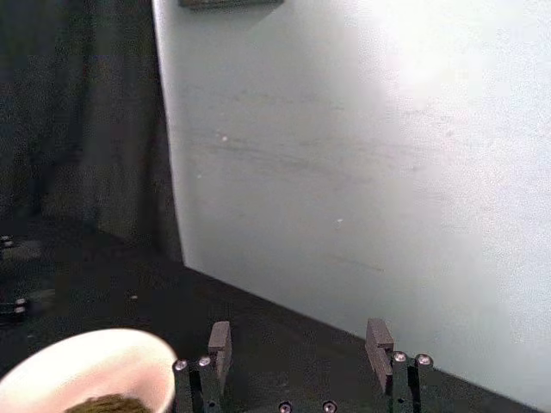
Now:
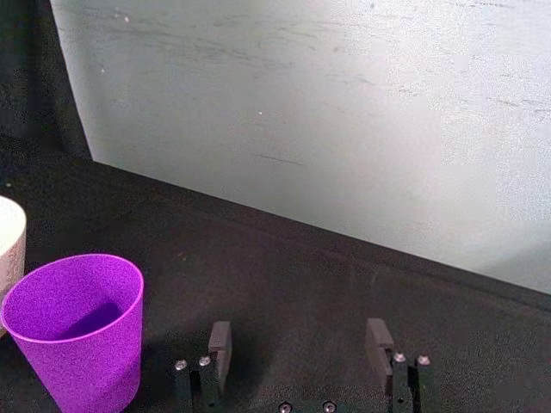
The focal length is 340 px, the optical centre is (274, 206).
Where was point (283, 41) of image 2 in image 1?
[363, 160]
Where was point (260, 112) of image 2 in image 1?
[339, 219]
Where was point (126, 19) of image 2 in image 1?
[225, 138]
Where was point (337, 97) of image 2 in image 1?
[416, 210]
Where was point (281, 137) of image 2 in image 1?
[358, 242]
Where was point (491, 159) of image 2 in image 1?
out of view
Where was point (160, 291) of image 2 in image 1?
out of view
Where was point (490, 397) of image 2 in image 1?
out of view
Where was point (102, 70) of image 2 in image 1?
[199, 177]
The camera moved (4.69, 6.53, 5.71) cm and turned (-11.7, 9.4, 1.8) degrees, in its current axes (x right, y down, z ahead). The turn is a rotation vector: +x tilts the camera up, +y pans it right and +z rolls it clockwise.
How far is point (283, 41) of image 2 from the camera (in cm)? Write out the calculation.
In image 1: (363, 160)
Lens distortion: small
With the camera's turn undone = (363, 160) rotated by (11.7, -9.4, -1.8) degrees = (306, 87)
Disparity in y = 87 − 41 = 46 px
Pixels from centre = 87 − 206 = -119 px
Depth = (focal length × move down − pixels from centre × move ahead) ÷ disparity = (340 × 6.53 − (-119) × 5.71) ÷ 46 = (2220.2 − (-679.49)) ÷ 46 = 2899.69 ÷ 46 = 63.0 cm
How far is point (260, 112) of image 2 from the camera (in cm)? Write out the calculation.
In image 1: (339, 219)
Lens distortion: small
With the camera's turn undone = (339, 219) rotated by (11.7, -9.4, -1.8) degrees = (282, 148)
Disparity in y = 148 − 112 = 36 px
Pixels from centre = 148 − 206 = -58 px
Depth = (focal length × move down − pixels from centre × move ahead) ÷ disparity = (340 × 6.53 − (-58) × 5.71) ÷ 36 = (2220.2 − (-331.18)) ÷ 36 = 2551.38 ÷ 36 = 70.9 cm
